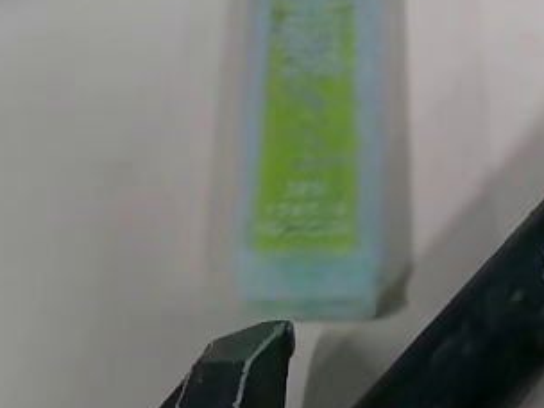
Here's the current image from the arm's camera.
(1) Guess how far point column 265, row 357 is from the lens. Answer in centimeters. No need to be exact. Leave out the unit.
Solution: 9
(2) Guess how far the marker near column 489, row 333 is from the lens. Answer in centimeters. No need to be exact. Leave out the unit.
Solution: 10
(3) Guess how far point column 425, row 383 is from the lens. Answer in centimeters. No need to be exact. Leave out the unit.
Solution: 10
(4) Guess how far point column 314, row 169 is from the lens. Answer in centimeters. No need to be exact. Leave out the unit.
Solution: 12
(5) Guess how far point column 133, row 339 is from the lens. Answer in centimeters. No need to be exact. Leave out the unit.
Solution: 13
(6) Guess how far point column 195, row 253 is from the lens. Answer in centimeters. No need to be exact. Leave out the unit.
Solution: 13
